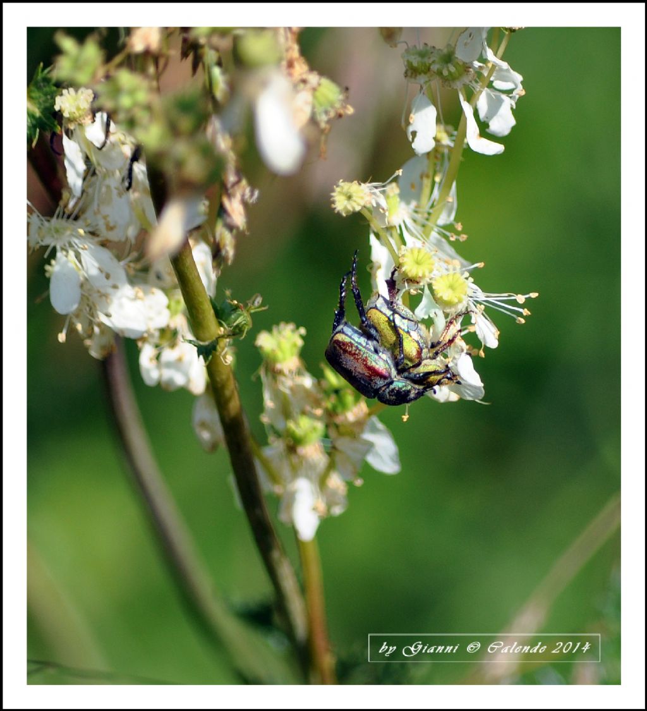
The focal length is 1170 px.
Question: The pair of mating beetles at (386, 347) — how wide is it in reality?
Answer: 8 mm

Question: Estimate the physical length of the pair of mating beetles at (386, 347) from the picture.
Answer: 12 mm

Question: What's the depth of the pair of mating beetles at (386, 347) in this frame?
[a] 50 mm
[b] 367 mm
[c] 98 mm
[d] 189 mm
Answer: [c] 98 mm

